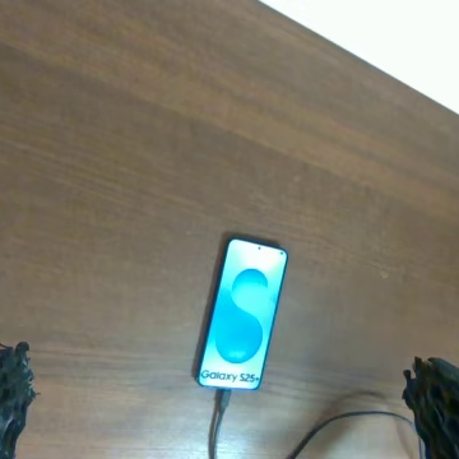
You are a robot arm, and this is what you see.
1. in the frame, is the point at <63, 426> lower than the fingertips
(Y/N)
Y.
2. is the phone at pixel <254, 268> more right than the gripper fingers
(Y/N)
Y.
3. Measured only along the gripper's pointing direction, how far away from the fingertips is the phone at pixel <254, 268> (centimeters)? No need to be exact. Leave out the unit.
31
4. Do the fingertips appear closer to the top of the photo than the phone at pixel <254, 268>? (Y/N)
N.
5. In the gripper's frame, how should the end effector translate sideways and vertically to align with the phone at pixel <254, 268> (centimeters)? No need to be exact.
right by 3, down by 16
